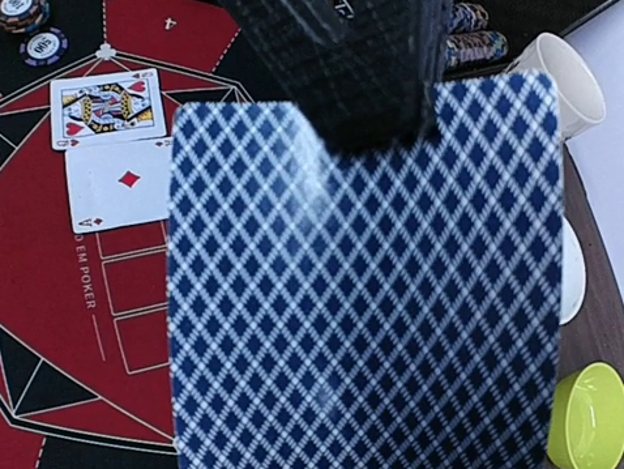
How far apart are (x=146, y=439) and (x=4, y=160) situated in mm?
207

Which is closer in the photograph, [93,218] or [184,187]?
[184,187]

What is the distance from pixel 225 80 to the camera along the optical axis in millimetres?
340

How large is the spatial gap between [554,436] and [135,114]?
0.431 meters

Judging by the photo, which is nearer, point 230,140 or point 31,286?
point 230,140

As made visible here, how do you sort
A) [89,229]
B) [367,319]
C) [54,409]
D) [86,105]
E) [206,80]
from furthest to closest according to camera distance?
1. [206,80]
2. [86,105]
3. [89,229]
4. [54,409]
5. [367,319]

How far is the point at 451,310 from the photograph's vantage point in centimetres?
5.9

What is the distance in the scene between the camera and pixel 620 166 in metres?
0.458

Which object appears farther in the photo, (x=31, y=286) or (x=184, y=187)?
(x=31, y=286)

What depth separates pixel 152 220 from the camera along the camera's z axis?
0.284 metres

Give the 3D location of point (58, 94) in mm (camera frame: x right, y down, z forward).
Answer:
(-190, -101, 282)

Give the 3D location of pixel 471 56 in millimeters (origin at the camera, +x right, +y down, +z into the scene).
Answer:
(169, -190, 426)

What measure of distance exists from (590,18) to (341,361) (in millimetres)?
562

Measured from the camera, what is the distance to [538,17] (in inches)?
17.60

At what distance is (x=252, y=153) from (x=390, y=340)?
3.4 cm

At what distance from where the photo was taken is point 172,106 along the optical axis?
12.40 inches

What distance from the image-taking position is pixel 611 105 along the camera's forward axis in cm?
45.2

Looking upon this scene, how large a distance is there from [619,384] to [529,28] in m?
0.422

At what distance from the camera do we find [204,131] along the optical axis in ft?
0.218

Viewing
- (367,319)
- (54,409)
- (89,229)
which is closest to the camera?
(367,319)

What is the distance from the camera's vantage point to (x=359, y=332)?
0.062 m

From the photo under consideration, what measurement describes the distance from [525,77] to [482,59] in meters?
0.448

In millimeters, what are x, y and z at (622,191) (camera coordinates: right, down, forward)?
(388, -53, 460)
